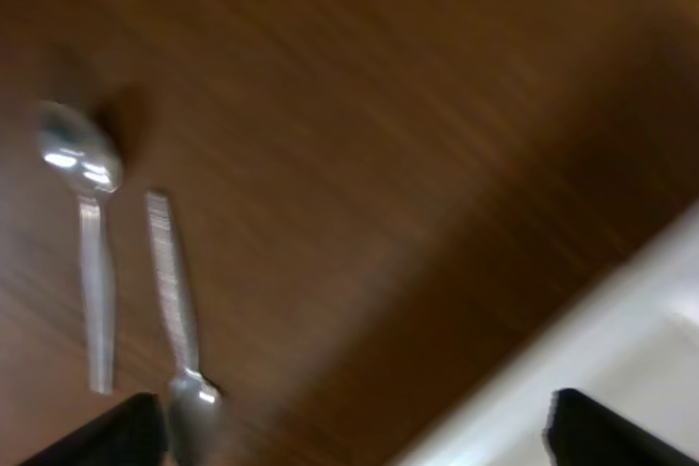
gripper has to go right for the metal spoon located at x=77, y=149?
nope
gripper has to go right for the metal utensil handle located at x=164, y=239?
nope
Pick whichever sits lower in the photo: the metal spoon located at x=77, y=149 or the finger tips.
The finger tips.
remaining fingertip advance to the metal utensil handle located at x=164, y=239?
Approximately 11.4cm.
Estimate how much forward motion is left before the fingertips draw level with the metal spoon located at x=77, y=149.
12.0cm.
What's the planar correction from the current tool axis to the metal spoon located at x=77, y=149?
Left by 11.6cm, up by 2.5cm.
